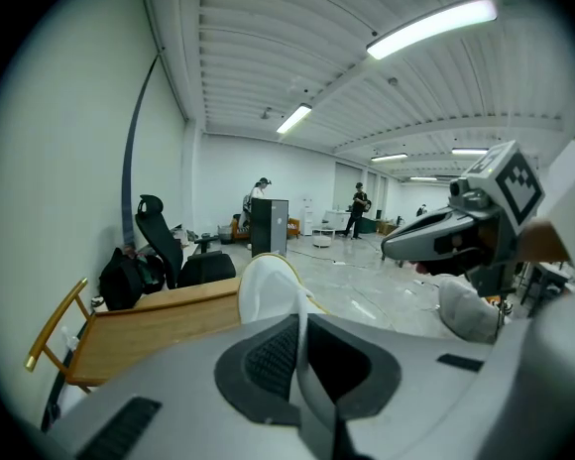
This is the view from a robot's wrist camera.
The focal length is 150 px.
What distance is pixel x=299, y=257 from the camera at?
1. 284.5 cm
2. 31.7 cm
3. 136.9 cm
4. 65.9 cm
1. 284.5 cm
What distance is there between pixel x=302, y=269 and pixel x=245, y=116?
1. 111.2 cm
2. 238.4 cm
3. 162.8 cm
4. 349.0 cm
4. 349.0 cm
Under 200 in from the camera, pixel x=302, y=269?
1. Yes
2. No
1. Yes
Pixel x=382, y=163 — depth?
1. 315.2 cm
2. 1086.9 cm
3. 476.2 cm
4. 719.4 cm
3. 476.2 cm
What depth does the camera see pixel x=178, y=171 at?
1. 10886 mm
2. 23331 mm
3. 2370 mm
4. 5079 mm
3. 2370 mm
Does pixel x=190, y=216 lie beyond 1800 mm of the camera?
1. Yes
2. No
1. Yes
